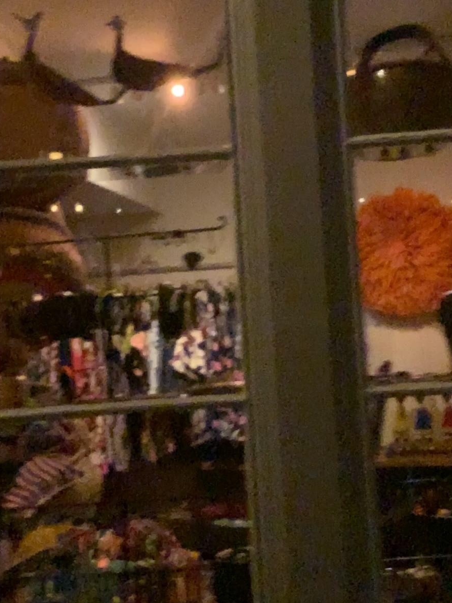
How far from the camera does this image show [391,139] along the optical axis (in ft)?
5.16

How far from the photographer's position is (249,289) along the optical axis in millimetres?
1535

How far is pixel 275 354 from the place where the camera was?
1505 mm

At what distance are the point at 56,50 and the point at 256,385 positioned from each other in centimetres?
194

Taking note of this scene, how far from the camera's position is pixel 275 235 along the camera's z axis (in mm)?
1507

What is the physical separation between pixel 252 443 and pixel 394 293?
2.99 meters

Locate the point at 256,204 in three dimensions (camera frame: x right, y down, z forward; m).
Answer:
(0.06, -0.18, 1.52)

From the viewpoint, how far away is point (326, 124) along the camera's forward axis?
4.98ft

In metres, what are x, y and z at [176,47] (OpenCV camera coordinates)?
(-0.18, -0.94, 3.04)

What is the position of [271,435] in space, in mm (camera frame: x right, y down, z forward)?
(84, 242, 1500)

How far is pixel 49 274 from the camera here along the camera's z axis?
2.29 m

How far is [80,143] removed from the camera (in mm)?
2697

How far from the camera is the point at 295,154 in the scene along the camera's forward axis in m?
1.51

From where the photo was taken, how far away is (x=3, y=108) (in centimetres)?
232
